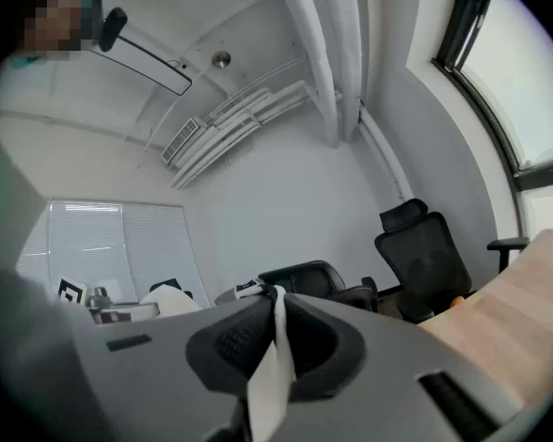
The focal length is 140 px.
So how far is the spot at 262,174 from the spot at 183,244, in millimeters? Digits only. 1932
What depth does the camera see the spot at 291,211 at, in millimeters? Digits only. 1951
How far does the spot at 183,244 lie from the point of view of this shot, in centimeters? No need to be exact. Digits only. 238
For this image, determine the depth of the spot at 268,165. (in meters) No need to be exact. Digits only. 2.11
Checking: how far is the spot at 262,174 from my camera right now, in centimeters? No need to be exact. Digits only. 215
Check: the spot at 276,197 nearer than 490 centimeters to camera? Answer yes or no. yes
